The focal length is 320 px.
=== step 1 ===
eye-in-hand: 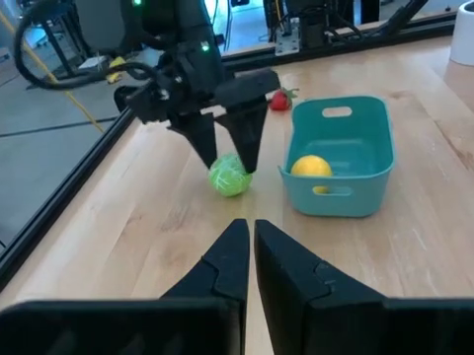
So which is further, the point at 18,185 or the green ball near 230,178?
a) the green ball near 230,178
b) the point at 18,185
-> b
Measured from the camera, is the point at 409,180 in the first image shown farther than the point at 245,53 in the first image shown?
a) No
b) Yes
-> a
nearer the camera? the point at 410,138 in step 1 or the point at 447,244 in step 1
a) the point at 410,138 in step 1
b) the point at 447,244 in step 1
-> b
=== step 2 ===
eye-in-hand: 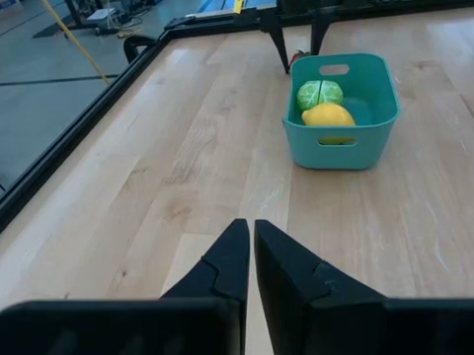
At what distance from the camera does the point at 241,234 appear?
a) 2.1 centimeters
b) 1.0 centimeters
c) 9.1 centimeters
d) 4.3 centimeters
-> c
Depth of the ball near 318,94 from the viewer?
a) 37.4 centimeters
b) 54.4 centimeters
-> a
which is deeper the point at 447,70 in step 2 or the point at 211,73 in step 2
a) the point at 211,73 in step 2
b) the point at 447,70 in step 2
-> a
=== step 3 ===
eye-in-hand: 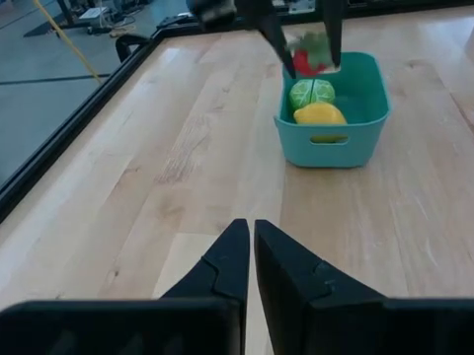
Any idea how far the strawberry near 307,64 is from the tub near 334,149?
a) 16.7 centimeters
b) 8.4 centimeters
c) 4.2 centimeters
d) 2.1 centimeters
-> b
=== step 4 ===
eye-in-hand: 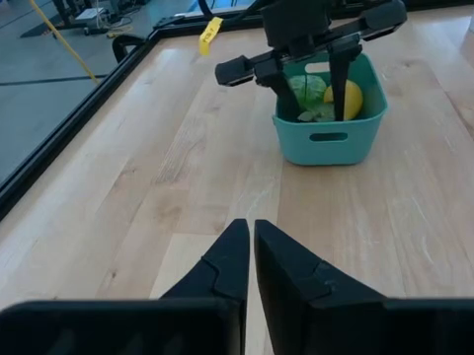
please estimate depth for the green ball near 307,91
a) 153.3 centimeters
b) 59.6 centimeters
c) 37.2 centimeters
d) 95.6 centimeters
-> c
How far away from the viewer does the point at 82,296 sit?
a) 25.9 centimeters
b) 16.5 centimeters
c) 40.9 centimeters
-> a
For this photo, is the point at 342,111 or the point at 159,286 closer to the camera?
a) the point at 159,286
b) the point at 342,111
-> a
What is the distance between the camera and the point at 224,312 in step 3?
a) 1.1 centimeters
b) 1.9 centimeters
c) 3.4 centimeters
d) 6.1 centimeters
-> c
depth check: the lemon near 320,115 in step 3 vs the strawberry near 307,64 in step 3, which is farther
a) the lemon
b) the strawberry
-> a
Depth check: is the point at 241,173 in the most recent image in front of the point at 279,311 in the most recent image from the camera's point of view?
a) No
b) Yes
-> a
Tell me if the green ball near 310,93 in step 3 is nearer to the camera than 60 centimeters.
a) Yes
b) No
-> a
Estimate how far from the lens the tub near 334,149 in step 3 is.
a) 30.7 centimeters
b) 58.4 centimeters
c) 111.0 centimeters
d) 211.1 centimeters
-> a
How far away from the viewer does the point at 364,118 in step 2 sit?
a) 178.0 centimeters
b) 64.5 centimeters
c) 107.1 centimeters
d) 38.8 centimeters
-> d
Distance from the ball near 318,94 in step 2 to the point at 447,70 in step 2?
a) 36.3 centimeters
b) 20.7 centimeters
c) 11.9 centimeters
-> b
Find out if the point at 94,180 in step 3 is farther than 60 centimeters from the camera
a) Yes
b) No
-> b
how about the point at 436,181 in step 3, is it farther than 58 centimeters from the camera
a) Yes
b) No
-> b
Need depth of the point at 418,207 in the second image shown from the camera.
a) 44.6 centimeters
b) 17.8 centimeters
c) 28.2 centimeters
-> c
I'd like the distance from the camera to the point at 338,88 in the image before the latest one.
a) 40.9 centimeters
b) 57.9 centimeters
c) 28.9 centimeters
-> a
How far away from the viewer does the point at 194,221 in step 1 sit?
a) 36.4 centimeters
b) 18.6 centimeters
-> a
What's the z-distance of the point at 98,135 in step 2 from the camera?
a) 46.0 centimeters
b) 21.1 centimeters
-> a
